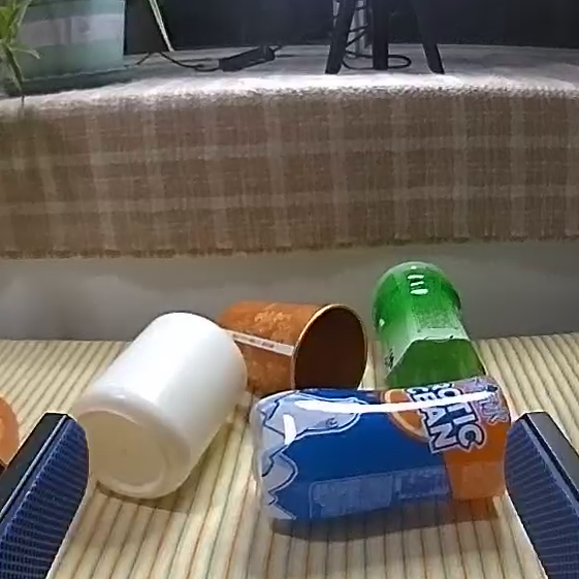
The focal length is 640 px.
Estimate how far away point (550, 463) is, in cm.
9.4
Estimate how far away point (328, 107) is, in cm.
47.4
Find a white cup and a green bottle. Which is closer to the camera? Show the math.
White cup: at (163, 414), depth ≈ 29.9 cm
Green bottle: at (422, 322), depth ≈ 39.0 cm
Compare the depths: 29.9 < 39.0
Closer: white cup
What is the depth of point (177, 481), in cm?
30.8
